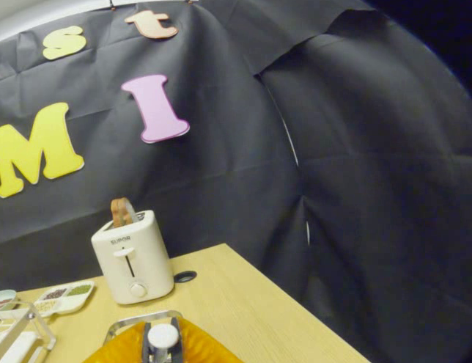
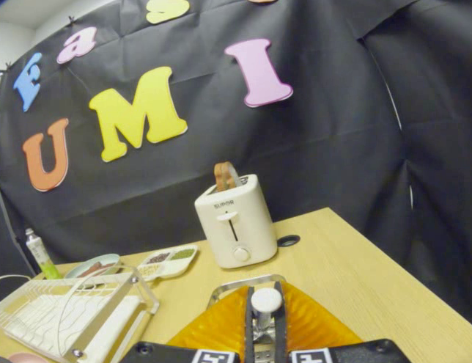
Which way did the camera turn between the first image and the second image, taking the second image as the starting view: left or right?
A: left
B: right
B
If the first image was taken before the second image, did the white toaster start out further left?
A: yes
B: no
A
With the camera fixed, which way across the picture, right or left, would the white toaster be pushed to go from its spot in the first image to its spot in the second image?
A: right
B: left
A
